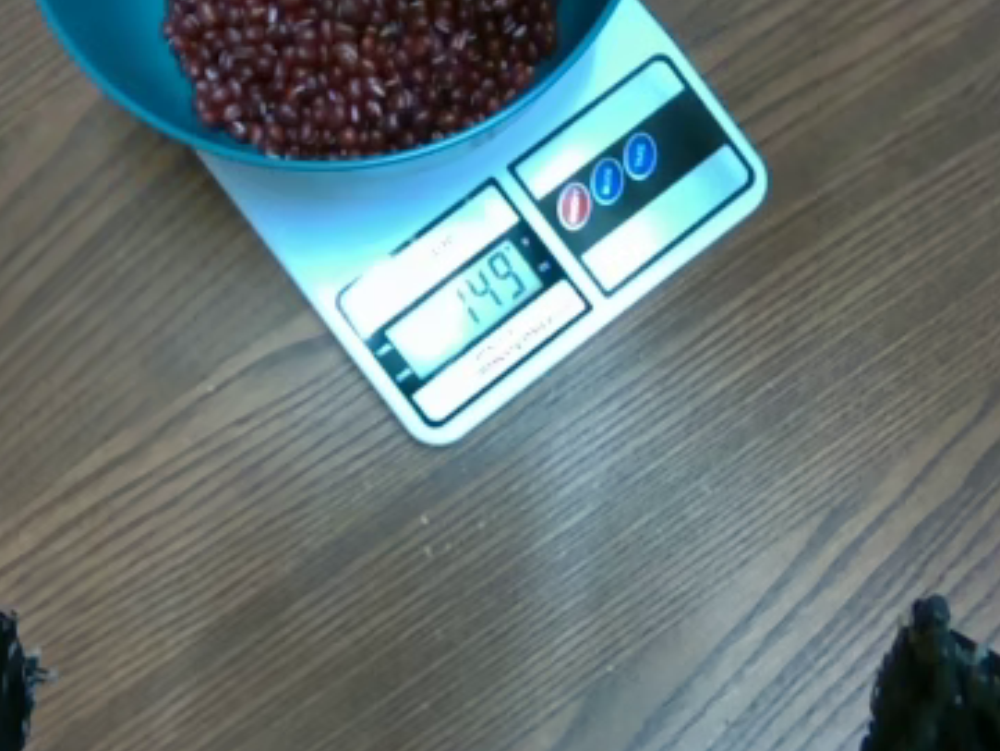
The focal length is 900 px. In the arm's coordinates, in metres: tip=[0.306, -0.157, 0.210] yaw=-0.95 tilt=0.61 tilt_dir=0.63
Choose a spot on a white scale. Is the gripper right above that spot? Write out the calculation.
White scale: pixel (472, 256)
Where the gripper would land: (466, 539)
Error right in the image ≈ 0.001 m
Error up in the image ≈ 0.094 m
Image right, in the arm's axes = (cos(yaw), sin(yaw)) = (cos(-0.95), sin(-0.95)) = (0.582, -0.813)
Image up, in the arm's axes = (-sin(yaw), cos(yaw)) = (0.813, 0.582)
Move = error right × image right + error up × image up = 0.001 × (0.582, -0.813) + 0.094 × (0.813, 0.582) = (0.077, 0.054) m
Target = tip + move = (0.306, -0.157) + (0.077, 0.054) = (0.383, -0.103) m
Length of the move = √(0.077² + 0.054²) = 0.094 m
Lined up (within 0.02 m)? 0.094 ≥ 0.02, so no
